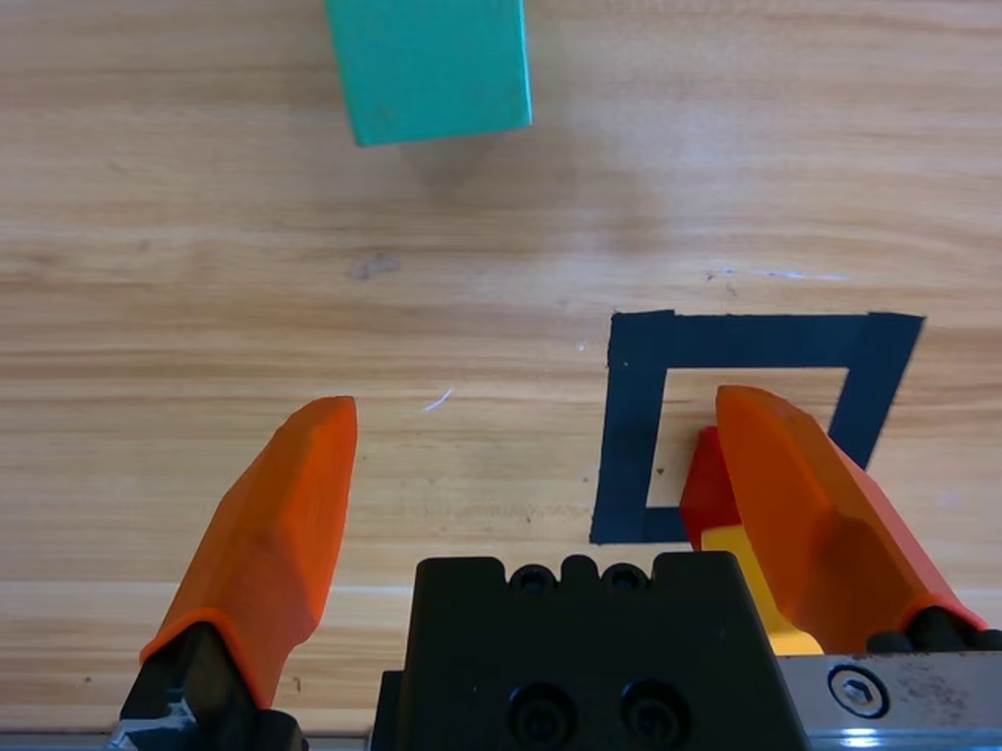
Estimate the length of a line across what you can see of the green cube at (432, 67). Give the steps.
Actual size ≈ 4.0 cm
Edge pixels: (339, 74), (528, 61)
Size in the image = √((528 − 339)² + (74 − 61)²) = 189 px
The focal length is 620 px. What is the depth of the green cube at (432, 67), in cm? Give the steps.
Depth = focal length × actual size / size in the image = 620 × 4.0 / 189 = 13.1 cm
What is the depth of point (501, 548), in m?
0.25
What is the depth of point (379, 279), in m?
0.20
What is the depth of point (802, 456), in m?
0.10
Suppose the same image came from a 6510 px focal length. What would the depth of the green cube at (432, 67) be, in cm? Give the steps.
Depth = focal length × actual size / size in the image = 6510 × 4.0 / 189 = 137.8 cm
